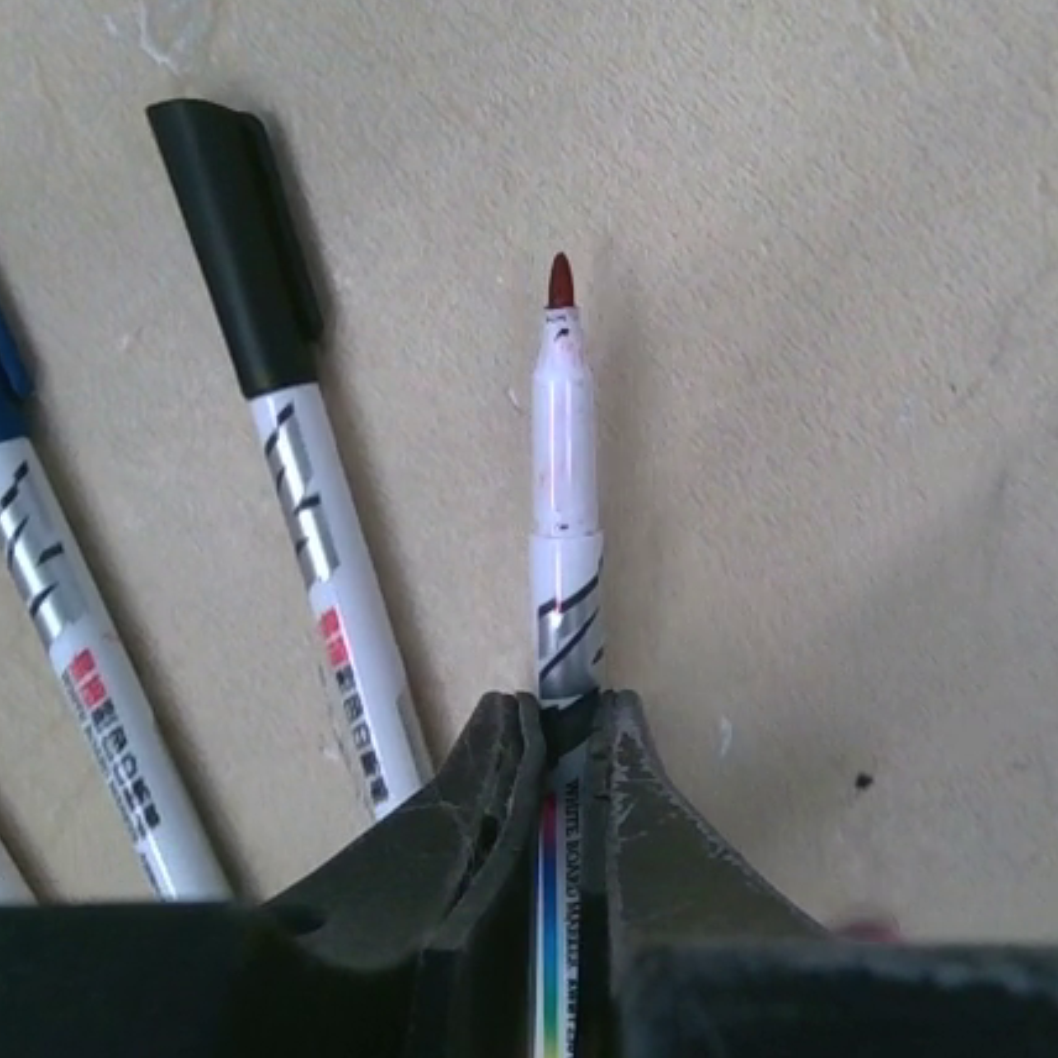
Is the black pen cap seen at 216,156 slimmer than 3 cm? Return a boolean.
true
Identify the direction, left or right, in which the black pen cap seen at 216,156 must move to be horizontally centred in the picture.
right
